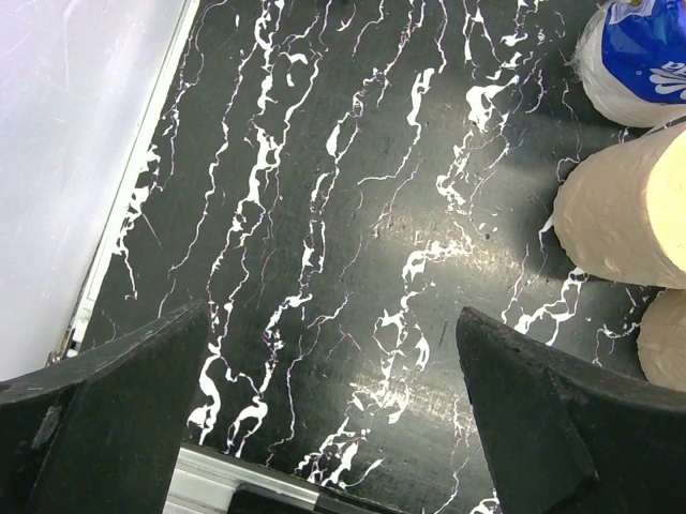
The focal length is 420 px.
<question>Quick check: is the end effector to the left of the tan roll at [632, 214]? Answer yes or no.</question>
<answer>Yes</answer>
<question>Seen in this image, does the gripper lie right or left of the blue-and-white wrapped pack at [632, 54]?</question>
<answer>Left</answer>
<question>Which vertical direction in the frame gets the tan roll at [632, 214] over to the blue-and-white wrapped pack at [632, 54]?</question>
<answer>Up</answer>
